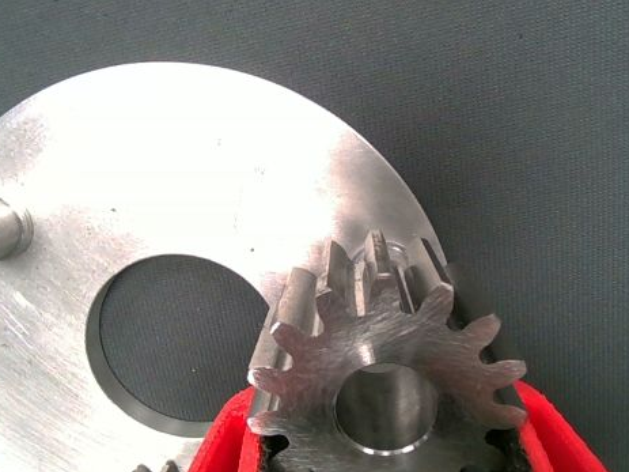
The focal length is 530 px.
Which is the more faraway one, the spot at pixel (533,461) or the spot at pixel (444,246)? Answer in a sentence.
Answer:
The spot at pixel (444,246) is further.
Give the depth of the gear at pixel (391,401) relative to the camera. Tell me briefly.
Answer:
Around 7.9 cm.
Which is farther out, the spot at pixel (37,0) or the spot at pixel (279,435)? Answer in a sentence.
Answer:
The spot at pixel (37,0), it's more distant.
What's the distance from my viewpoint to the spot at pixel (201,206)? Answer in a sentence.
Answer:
That's 12.3 cm.
